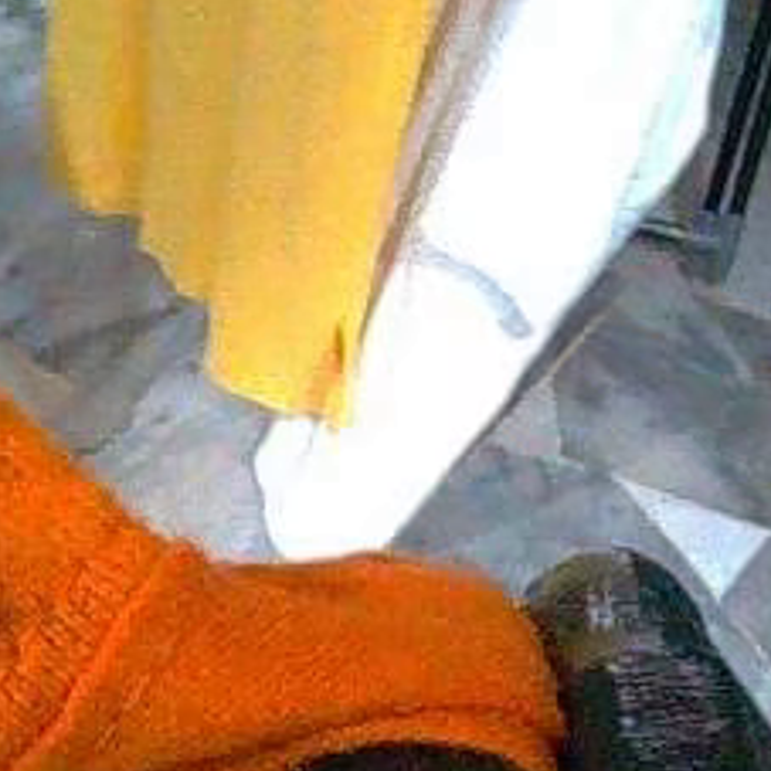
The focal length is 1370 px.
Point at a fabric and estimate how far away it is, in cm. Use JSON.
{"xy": [565, 106], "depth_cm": 75.6}
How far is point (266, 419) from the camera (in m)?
1.159
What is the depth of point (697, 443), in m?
1.221
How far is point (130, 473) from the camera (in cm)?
109.6
